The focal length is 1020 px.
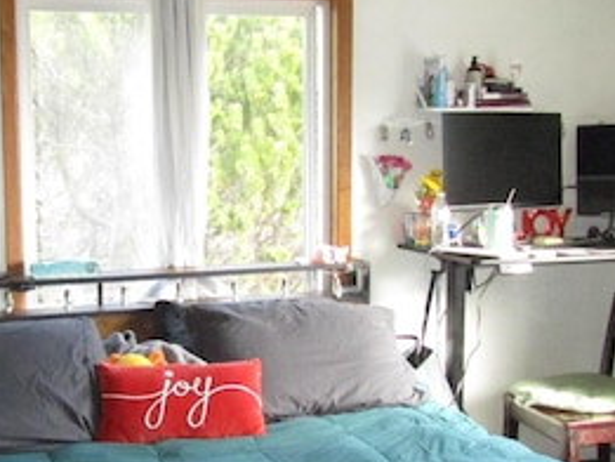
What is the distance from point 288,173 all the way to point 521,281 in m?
1.16

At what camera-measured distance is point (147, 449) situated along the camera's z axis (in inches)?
118

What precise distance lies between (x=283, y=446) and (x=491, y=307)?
1.73m

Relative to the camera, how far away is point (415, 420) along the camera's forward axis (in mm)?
3305

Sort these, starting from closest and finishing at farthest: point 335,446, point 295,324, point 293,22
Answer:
point 335,446 < point 295,324 < point 293,22

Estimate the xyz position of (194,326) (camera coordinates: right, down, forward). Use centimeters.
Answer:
(-40, 34, 358)

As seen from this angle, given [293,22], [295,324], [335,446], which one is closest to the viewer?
[335,446]

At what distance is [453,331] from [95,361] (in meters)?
1.55

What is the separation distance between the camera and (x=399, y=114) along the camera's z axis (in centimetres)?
429

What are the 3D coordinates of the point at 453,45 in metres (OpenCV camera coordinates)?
(0.61, -0.77, 4.37)

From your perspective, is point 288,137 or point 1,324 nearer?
point 1,324

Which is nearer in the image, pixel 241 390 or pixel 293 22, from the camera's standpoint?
pixel 241 390

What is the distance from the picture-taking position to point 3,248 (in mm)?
3742

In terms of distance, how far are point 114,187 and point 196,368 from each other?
1.05 meters

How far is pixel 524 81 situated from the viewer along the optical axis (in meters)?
4.50

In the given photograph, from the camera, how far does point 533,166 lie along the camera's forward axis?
4322 millimetres

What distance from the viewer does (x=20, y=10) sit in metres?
3.77

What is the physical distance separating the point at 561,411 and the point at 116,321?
1727mm

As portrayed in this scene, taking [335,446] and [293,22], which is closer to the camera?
[335,446]

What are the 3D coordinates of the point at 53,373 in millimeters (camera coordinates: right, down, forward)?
(-787, 441, 3077)

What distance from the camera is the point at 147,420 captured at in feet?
10.1

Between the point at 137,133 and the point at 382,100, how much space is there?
1.03 m

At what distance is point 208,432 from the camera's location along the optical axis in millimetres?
3115
